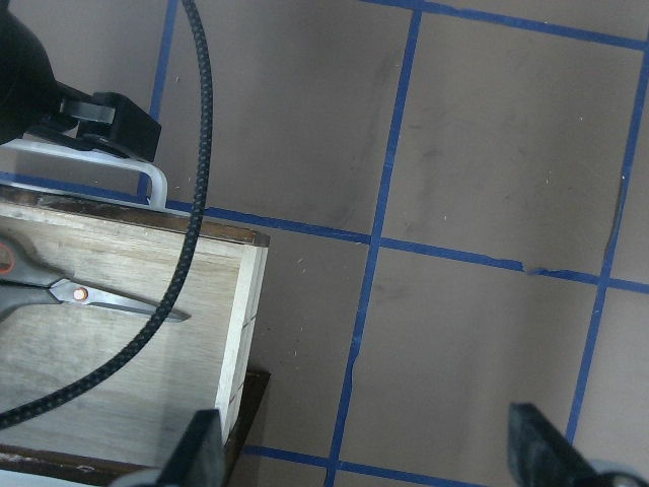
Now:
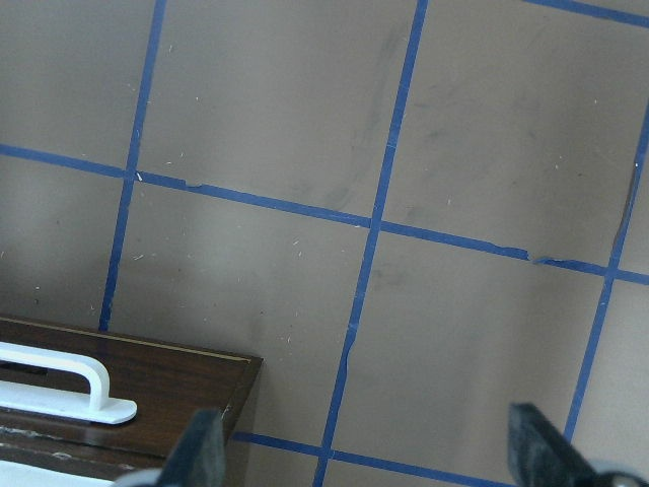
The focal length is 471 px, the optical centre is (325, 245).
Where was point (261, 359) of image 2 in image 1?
[269, 374]
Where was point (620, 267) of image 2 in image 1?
[611, 275]
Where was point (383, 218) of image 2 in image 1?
[383, 235]
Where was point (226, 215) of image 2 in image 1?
hidden
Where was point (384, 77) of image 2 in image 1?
[380, 101]
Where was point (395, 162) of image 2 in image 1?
[393, 181]
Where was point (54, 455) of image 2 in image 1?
[78, 467]
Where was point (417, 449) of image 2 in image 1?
[422, 458]
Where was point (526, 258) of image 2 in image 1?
[521, 269]
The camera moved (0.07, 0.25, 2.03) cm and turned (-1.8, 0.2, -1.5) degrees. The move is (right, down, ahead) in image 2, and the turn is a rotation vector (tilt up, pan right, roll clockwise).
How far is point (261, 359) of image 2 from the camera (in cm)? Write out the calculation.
Same point in image 1: (269, 374)
Lens distortion: small
Corrected for the turn = (269, 374) rotated by (1.8, -0.2, 1.5) degrees = (265, 357)
Shift in x = 265 - 261 = 4 px, too small to triangulate
Depth by eye ≈ 47.0 cm
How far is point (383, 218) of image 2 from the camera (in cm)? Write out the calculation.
Same point in image 1: (383, 235)
Lens distortion: small
Corrected for the turn = (383, 235) rotated by (1.8, -0.2, 1.5) degrees = (382, 222)
Shift in y = 222 - 218 = 4 px, too small to triangulate
Depth by eye ≈ 45.9 cm
